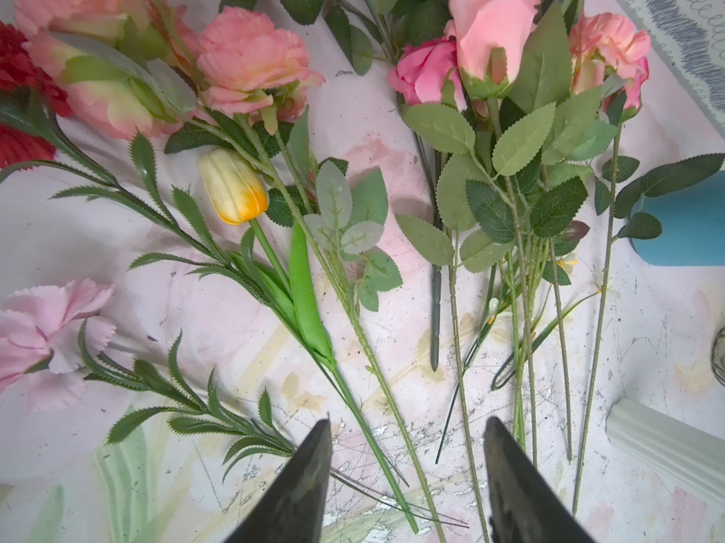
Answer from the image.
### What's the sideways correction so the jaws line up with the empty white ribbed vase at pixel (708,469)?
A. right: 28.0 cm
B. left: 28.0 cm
A.

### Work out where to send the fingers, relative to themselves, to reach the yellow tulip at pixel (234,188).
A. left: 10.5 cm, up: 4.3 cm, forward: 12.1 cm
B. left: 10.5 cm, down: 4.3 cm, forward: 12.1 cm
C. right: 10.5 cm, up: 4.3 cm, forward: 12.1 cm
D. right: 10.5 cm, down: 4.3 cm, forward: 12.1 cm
A.

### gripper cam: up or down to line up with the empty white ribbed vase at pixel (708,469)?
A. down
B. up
A.

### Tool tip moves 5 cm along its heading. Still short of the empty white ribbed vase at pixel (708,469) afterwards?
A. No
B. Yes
B.

